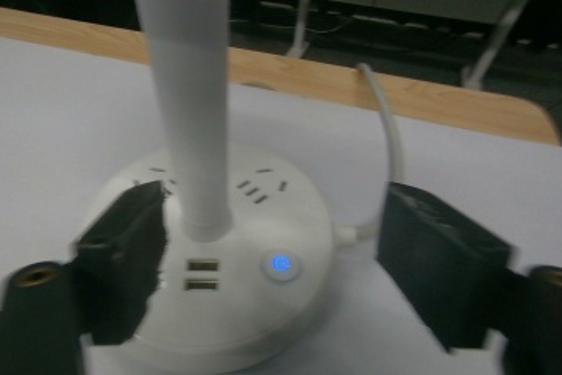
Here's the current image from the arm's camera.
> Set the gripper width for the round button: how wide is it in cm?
1.6 centimetres
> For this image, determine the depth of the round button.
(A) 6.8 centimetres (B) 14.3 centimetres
(B)
